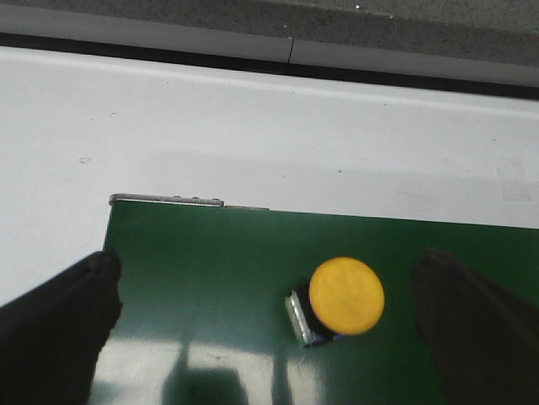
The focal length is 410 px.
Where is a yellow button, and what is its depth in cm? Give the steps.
Pixel: (345, 287)
Edge pixels: (346, 257), (346, 334)
Apparent span = 334 - 257 = 77 px
Actual span ≈ 4.2 cm
Distance from the camera = focal length * actual span / apparent span = 410 * 4.2 / 77 = 22.4 cm
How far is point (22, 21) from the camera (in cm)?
38.6
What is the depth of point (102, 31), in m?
0.40
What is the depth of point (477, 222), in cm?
38.3
